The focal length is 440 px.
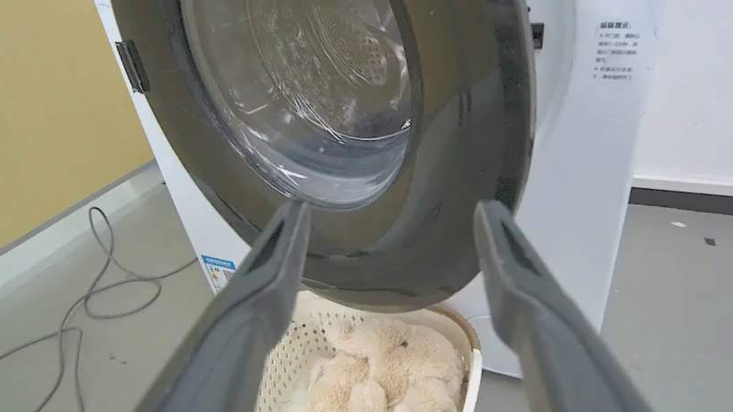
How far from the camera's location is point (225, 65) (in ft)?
1.65

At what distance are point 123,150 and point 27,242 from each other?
1.037ft

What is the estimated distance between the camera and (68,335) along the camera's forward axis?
0.84 m

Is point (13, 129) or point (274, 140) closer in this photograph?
point (274, 140)

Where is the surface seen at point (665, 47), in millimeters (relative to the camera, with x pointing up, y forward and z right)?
(280, 733, 527)

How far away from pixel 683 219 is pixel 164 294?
106.4cm

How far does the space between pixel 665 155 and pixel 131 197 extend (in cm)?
131.3

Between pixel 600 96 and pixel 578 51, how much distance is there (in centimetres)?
4.3

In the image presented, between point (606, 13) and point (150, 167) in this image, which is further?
point (150, 167)

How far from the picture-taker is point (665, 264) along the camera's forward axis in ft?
2.53

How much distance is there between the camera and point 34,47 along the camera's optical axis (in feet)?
3.17

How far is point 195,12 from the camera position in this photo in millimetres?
465

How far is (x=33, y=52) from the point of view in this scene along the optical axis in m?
0.97

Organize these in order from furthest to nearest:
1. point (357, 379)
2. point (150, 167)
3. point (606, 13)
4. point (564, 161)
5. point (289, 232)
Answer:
point (150, 167)
point (357, 379)
point (564, 161)
point (606, 13)
point (289, 232)

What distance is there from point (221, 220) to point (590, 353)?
0.65 m

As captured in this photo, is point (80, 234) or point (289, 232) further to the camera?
point (80, 234)

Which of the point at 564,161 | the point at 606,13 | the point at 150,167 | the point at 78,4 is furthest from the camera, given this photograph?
the point at 150,167

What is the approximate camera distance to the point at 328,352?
0.68 meters

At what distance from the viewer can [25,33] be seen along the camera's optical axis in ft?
3.10

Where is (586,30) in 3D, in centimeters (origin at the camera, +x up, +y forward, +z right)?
(14.0, 33.5, 17.5)

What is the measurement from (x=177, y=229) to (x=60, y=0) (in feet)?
1.94

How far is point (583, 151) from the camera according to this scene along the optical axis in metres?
0.39

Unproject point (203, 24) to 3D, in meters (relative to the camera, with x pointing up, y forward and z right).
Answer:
(0.197, 0.474, -0.176)
